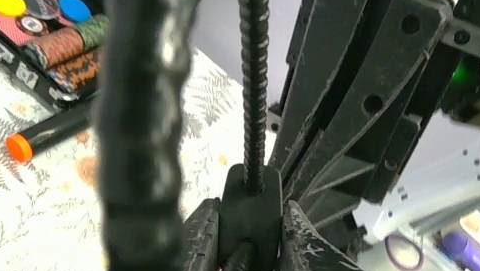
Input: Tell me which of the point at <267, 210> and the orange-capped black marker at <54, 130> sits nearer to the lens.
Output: point at <267, 210>
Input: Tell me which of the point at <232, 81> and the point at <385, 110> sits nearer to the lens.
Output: point at <385, 110>
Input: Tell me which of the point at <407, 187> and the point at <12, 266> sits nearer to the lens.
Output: point at <12, 266>
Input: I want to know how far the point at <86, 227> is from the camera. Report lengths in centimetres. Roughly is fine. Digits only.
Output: 50
